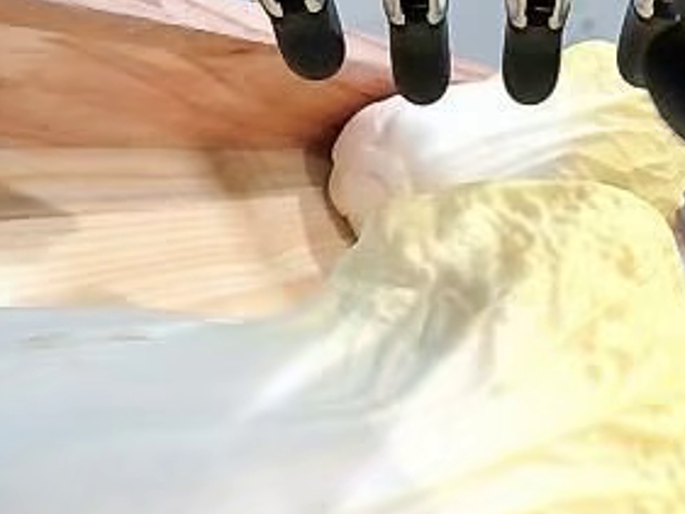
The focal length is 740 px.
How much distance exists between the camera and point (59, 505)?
11.0cm

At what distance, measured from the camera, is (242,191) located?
25.7 centimetres

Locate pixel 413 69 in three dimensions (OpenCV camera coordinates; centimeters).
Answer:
(1.7, -4.5, 17.8)

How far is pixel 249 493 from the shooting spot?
11.9cm

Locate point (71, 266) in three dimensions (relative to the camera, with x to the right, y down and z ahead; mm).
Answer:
(-65, 3, 200)

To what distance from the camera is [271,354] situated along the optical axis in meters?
0.131

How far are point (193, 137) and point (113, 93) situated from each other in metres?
0.040

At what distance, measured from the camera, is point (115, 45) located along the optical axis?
7.64 inches

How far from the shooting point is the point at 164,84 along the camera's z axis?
217 mm

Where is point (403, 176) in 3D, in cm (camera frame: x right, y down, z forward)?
(2.1, -2.8, 25.4)

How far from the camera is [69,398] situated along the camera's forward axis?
4.60 inches

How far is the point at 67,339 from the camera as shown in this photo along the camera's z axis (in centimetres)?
12.3

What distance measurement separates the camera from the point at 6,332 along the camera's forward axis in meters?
0.124
